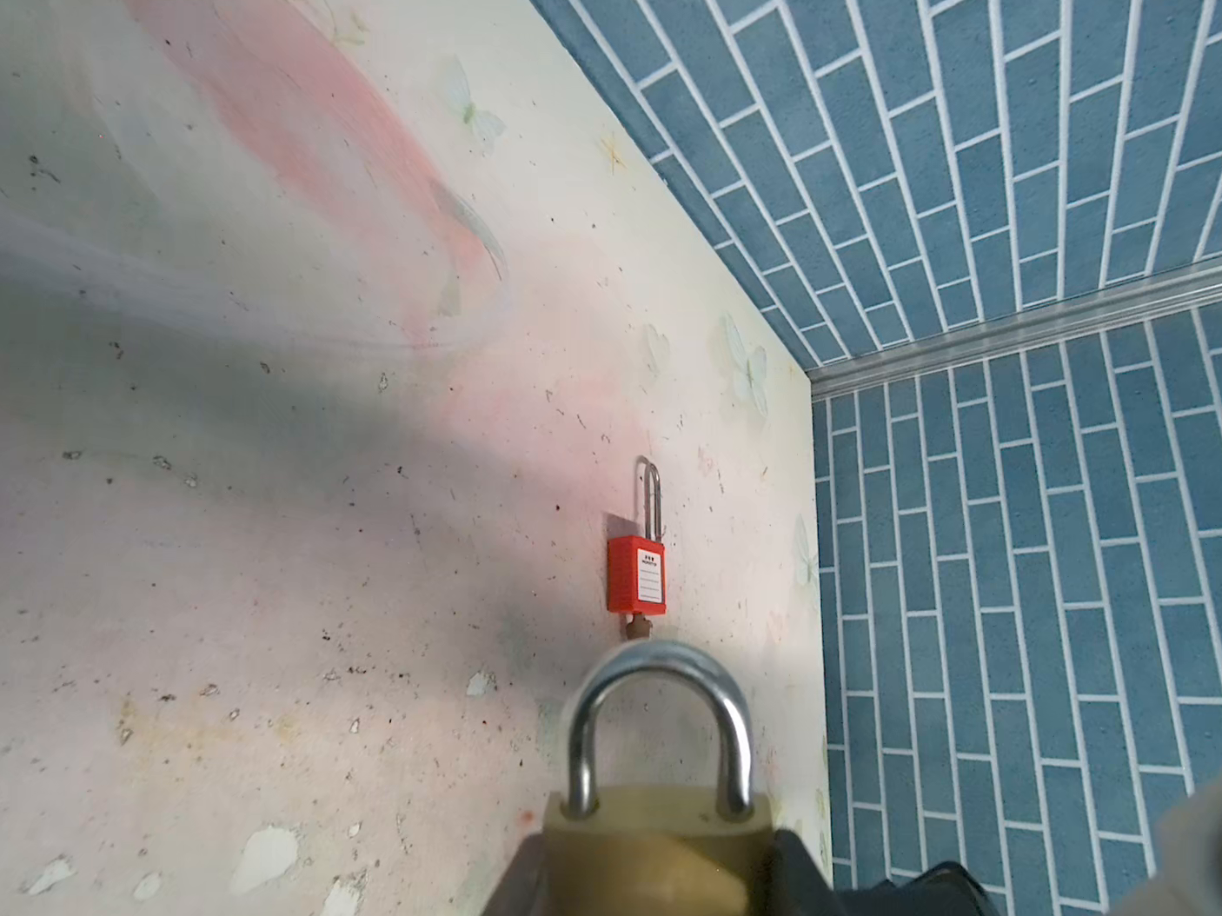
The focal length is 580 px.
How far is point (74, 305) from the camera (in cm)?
17.6
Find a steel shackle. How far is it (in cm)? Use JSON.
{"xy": [680, 661], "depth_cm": 8.4}
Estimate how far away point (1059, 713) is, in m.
0.631
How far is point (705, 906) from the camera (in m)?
0.085
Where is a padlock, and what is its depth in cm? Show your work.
Position in the image: (656, 853)
Edge pixels: (548, 807), (772, 817)
Size in pixels = sqrt((772 - 548)^2 + (817 - 807)^2) = 224 px
Physical size: about 3.4 cm
Distance from the camera = focal length * physical size / size in pixels = 580 * 3.4 / 224 = 8.8 cm
